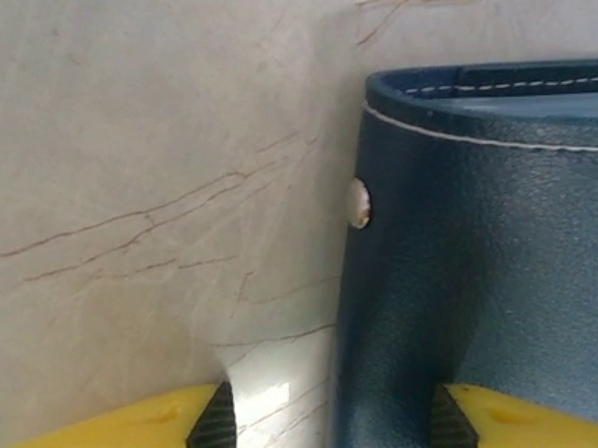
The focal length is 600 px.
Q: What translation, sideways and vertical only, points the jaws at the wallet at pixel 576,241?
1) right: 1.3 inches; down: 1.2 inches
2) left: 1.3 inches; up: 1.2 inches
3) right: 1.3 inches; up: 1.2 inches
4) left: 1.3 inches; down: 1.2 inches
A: 3
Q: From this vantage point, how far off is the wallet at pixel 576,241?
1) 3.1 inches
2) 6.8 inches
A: 1
